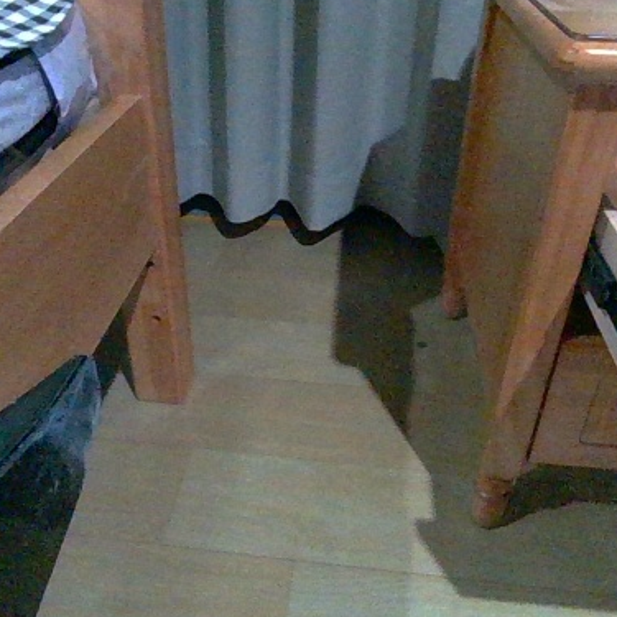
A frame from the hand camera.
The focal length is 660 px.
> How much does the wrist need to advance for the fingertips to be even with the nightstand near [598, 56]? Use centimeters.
31.6
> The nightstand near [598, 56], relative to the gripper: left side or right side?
right
